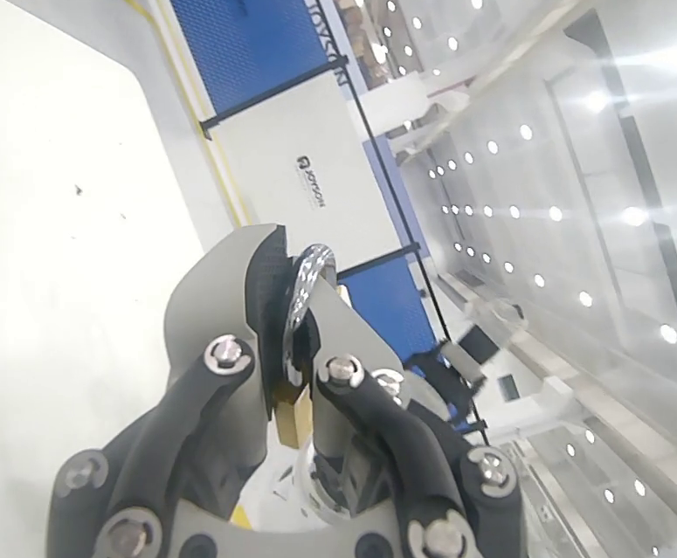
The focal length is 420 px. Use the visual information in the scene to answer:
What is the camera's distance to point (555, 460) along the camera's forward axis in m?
5.898

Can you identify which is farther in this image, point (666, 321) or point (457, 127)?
point (457, 127)

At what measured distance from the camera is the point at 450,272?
6.699m

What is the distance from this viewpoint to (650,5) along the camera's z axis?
363.2 cm

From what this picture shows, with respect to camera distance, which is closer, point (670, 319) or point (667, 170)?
point (667, 170)

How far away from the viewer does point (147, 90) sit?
2.324 meters

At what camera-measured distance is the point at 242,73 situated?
2923 millimetres

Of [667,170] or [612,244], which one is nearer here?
[667,170]

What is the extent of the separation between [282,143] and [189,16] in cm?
117.3

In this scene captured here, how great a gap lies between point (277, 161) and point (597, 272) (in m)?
4.392

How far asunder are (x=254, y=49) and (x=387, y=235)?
164.2 centimetres

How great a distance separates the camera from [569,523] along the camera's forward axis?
204.16 inches

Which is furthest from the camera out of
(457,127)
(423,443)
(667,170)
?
(457,127)

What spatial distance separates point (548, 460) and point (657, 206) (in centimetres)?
356.0

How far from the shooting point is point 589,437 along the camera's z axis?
224.83 inches

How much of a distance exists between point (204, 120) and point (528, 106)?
13.655 ft

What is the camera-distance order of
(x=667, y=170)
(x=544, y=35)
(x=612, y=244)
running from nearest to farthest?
(x=667, y=170) → (x=544, y=35) → (x=612, y=244)

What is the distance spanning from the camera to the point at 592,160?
15.775 ft

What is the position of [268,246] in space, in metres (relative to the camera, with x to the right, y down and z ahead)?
(-0.020, -0.009, 0.120)

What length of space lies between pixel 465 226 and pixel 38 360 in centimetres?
674.3

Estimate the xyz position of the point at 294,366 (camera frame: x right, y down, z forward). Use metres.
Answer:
(-0.012, 0.024, 0.118)

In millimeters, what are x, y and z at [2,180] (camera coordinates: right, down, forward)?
(-267, -78, 300)

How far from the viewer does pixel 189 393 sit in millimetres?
82
